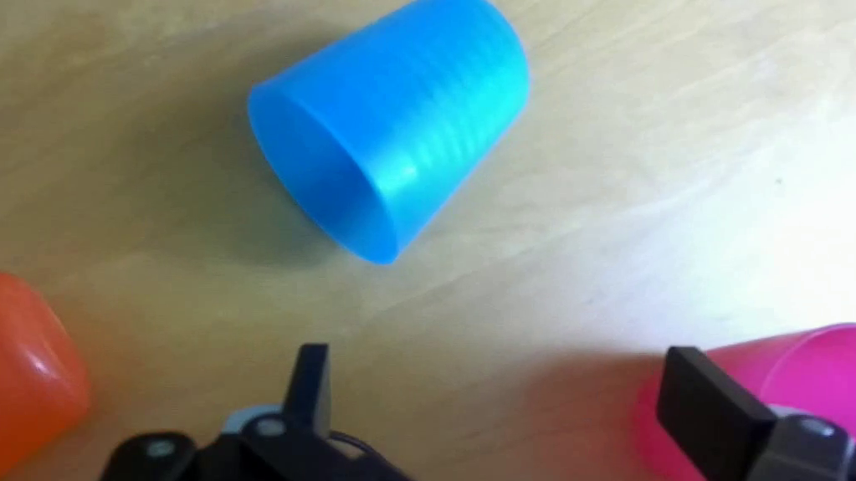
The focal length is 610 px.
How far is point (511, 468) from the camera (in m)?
0.26
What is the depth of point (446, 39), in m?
0.20
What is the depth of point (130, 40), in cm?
25.1
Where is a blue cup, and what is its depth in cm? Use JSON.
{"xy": [381, 118], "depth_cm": 18.7}
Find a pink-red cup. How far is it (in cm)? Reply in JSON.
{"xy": [827, 373], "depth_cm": 22.0}
